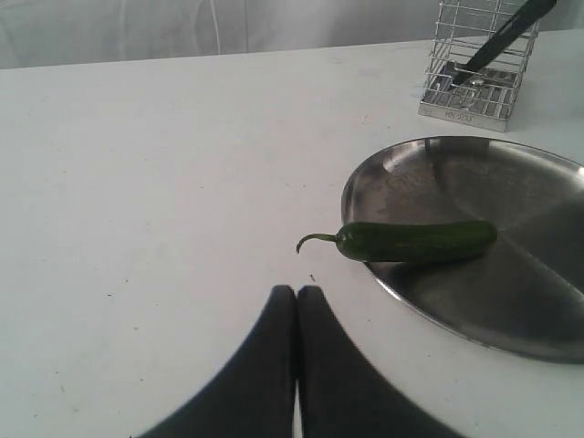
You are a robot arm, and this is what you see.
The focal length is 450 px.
Estimate depth: the spot at (432, 265). 0.339m
Depth reading at the spot at (305, 147)? 0.482m
Is the spot at (342, 244) less than 0.7m away from where the picture was taken? yes
From where this photo was taken, how far away is the spot at (192, 369)? 0.271m
What is the depth value of the spot at (141, 422)? 0.246m
